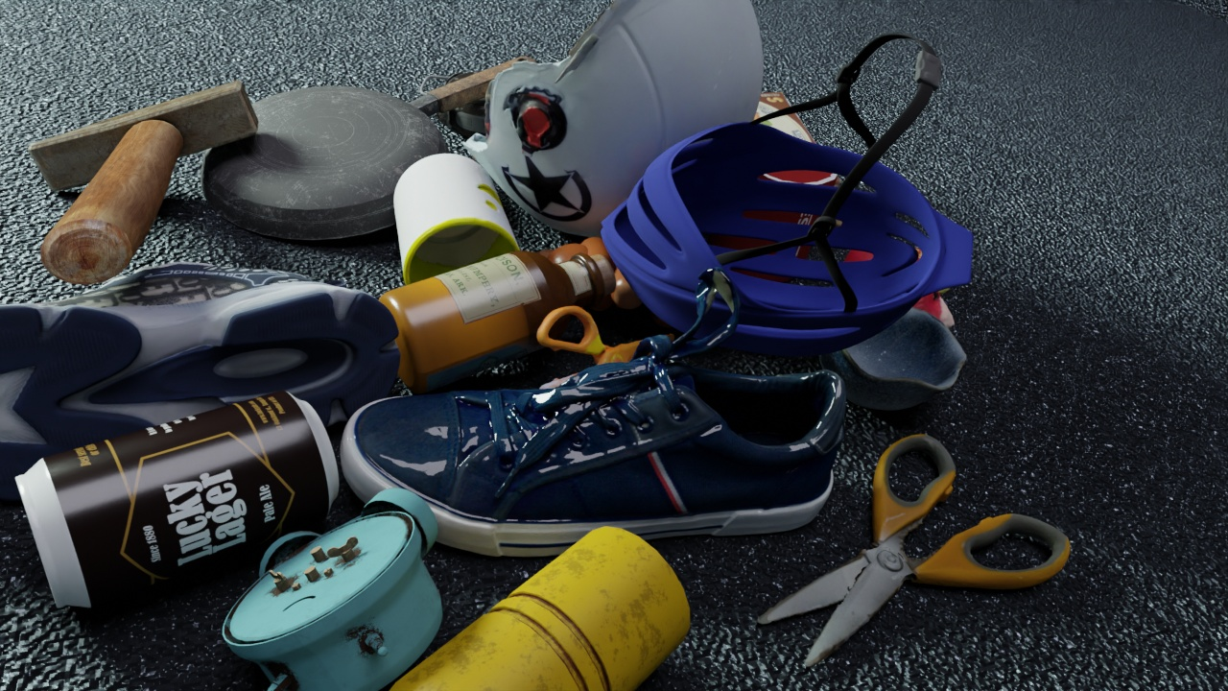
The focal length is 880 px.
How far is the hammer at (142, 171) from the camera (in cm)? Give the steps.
Edge pixels: (47, 185), (257, 118)
Physical span across the line of sight ~ 14.0 cm
Span in pixels = sqrt((257 - 47)**2 + (185 - 118)**2) = 220 px
Distance from the camera = focal length * physical span / span in pixels = 880 * 14.0 / 220 = 56.0 cm
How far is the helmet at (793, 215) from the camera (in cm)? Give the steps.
Edge pixels: (603, 244), (941, 63)
Physical span across the line of sight ~ 23.9 cm
Span in pixels = sqrt((941 - 603)**2 + (244 - 63)**2) = 383 px
Distance from the camera = focal length * physical span / span in pixels = 880 * 23.9 / 383 = 54.9 cm
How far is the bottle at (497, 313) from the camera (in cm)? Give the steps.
Edge pixels: (397, 343), (615, 275)
Physical span across the line of sight ~ 15.1 cm
Span in pixels = sqrt((615 - 397)**2 + (343 - 275)**2) = 228 px
Distance from the camera = focal length * physical span / span in pixels = 880 * 15.1 / 228 = 58.3 cm
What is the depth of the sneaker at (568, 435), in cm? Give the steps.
Edge pixels: (440, 543), (844, 384)
Physical span across the line of sight ~ 24.5 cm
Span in pixels = sqrt((844 - 440)**2 + (543 - 384)**2) = 434 px
Distance from the camera = focal length * physical span / span in pixels = 880 * 24.5 / 434 = 49.7 cm
